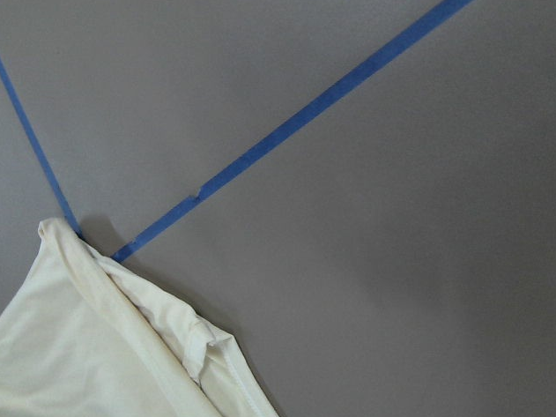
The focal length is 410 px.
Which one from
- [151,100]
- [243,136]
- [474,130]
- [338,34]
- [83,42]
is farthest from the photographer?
[83,42]

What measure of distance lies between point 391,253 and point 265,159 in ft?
0.336

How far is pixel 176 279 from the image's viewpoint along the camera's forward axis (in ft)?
1.046

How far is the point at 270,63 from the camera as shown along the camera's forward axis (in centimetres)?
27.1

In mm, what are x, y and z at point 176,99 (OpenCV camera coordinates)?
(-75, -81, 302)

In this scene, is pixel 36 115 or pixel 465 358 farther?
pixel 36 115

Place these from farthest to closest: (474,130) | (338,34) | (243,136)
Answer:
(243,136) → (338,34) → (474,130)

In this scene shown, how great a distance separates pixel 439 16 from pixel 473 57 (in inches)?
1.21

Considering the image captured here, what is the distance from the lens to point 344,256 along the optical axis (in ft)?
0.849

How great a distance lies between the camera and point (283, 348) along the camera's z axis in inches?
11.16

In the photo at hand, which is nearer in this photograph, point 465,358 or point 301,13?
point 465,358

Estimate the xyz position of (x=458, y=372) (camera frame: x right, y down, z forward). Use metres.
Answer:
(0.105, 0.095, 0.235)

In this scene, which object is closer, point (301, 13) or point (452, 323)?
point (452, 323)

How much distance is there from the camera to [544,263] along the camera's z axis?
0.700 feet

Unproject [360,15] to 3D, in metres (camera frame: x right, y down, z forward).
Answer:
(0.050, -0.117, 0.245)

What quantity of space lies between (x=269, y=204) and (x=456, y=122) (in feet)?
0.412

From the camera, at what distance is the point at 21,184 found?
396 millimetres

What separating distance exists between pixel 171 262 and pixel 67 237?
0.375 ft

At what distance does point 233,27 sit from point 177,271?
0.183 m

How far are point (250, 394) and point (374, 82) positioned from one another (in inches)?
9.10

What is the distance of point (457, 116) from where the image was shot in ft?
0.742

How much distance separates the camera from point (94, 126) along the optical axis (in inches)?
13.57

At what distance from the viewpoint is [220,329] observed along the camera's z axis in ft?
1.001
